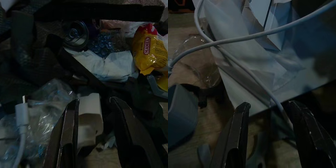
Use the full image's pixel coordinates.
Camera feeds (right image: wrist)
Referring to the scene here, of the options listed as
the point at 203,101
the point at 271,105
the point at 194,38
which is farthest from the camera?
the point at 194,38

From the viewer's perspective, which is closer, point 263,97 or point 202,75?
point 263,97

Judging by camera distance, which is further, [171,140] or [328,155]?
[171,140]

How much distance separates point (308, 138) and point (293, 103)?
0.094 ft

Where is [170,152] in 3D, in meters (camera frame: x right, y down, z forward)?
(-0.080, 0.068, 0.144)

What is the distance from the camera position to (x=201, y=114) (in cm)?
17.0

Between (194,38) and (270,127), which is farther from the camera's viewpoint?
(194,38)

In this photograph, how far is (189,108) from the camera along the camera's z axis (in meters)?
0.15

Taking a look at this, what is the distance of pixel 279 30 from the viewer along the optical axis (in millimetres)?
112

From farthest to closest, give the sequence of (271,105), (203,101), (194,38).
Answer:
(194,38), (203,101), (271,105)

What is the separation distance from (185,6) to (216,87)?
0.861 ft

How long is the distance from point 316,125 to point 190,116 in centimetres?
12.1

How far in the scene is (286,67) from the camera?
0.474 feet

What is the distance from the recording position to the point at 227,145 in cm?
6.7

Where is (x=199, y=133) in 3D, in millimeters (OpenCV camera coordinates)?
(-57, 53, 157)

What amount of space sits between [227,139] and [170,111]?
79 millimetres

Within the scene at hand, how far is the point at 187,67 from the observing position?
0.22m

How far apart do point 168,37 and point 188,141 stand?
0.22 meters

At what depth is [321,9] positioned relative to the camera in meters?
0.10

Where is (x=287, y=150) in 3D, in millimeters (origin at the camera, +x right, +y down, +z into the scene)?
(34, 65, 139)

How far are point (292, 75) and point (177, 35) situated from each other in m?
0.25

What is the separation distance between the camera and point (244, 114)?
0.285ft

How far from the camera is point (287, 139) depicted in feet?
0.48
